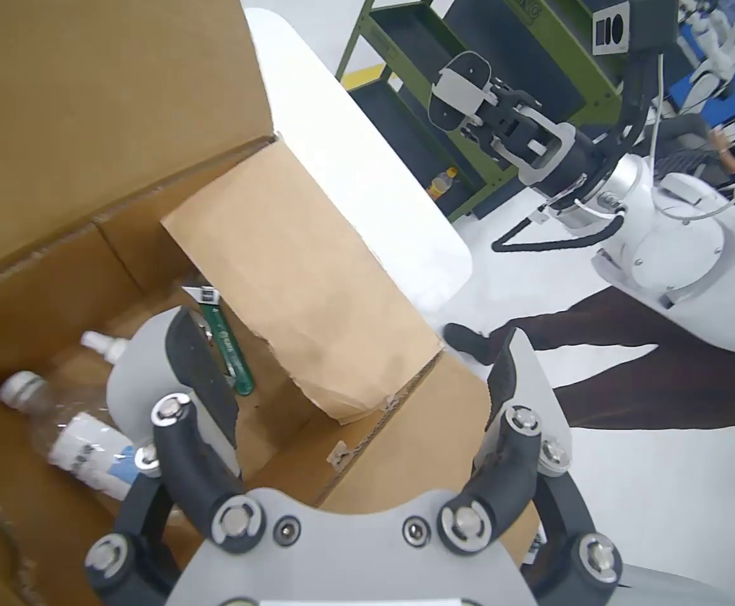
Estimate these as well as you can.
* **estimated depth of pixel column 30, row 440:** 0.202 m
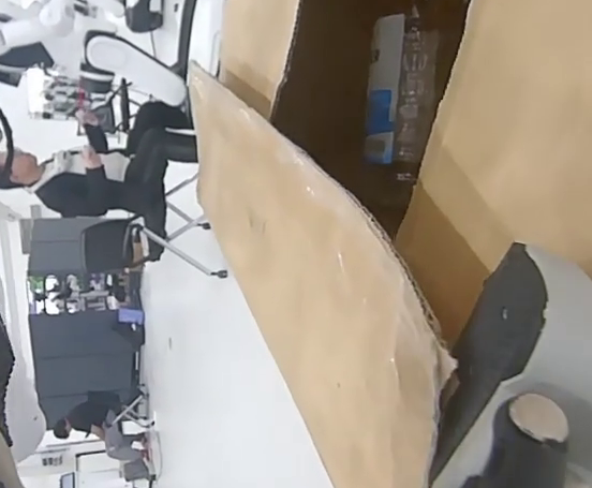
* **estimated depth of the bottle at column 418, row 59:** 0.323 m
